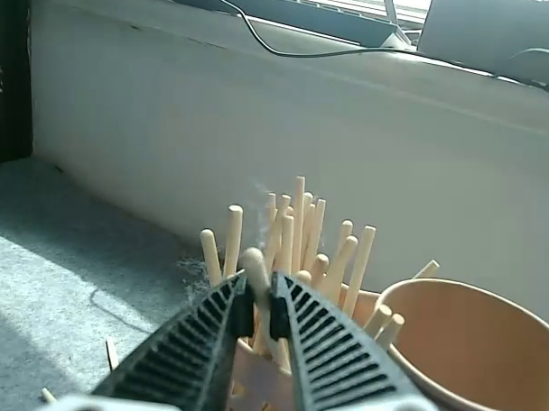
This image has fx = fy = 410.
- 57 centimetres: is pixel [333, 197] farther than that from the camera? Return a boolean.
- false
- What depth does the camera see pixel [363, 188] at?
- ~40 centimetres
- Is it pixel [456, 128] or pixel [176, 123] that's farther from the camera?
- pixel [176, 123]
